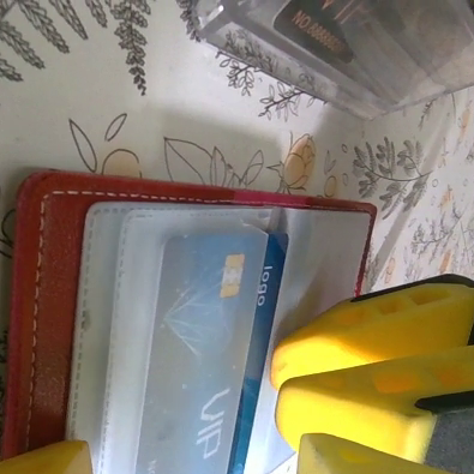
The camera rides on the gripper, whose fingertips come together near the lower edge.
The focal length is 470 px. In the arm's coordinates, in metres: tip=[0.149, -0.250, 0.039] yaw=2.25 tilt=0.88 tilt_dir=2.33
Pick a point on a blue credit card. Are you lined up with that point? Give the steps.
Blue credit card: pixel (210, 269)
Going straight down, the gripper lands at: (135, 425)
Gap right in the picture ≈ 0.025 m
Gap up in the picture ≈ 0.030 m
Picture right, in the arm's axes = (cos(yaw), sin(yaw)) = (cos(2.25), sin(2.25)) = (-0.628, 0.778)
Picture up, in the arm's axes = (-sin(yaw), cos(yaw)) = (-0.778, -0.628)
Move = gap right * picture right + gap up * picture up = 0.025 * (-0.628, 0.778) + 0.030 * (-0.778, -0.628) = (-0.039, 0.001) m
Goal = tip + move = (0.149, -0.250) + (-0.039, 0.001) = (0.110, -0.249) m
Length of the move = sqrt((-0.039)^2 + 0.001^2) = 0.039 m
Lined up (within 0.02 m)? 0.039 >= 0.02, so no
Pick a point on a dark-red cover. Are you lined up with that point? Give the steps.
Dark-red cover: pixel (55, 201)
Going straight down, the gripper lands at: (135, 425)
Gap right in the picture ≈ -0.012 m
Gap up in the picture ≈ 0.052 m
Picture right, in the arm's axes = (cos(yaw), sin(yaw)) = (cos(2.25), sin(2.25)) = (-0.628, 0.778)
Picture up, in the arm's axes = (-sin(yaw), cos(yaw)) = (-0.778, -0.628)
Move = gap right * picture right + gap up * picture up = -0.012 * (-0.628, 0.778) + 0.052 * (-0.778, -0.628) = (-0.033, -0.042) m
Goal = tip + move = (0.149, -0.250) + (-0.033, -0.042) = (0.116, -0.292) m
Length of the move = sqrt((-0.033)^2 + (-0.042)^2) = 0.053 m
Lined up (within 0.02 m)? 0.053 >= 0.02, so no
